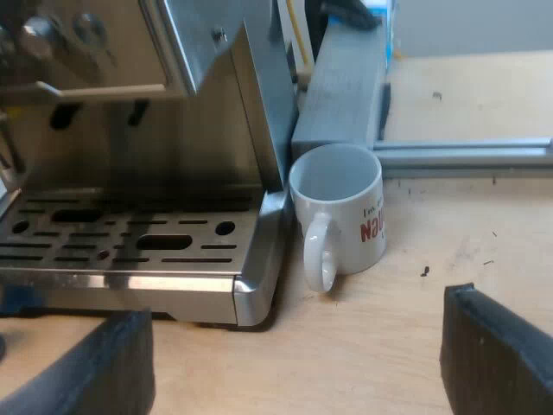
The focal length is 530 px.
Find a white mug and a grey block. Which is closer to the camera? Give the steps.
White mug: at (342, 216), depth ≈ 44.0 cm
Grey block: at (342, 95), depth ≈ 58.1 cm
Comparison: 44.0 < 58.1
Closer to the camera: white mug
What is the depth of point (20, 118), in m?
0.52
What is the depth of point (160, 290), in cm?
45.3
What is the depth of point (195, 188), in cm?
53.7
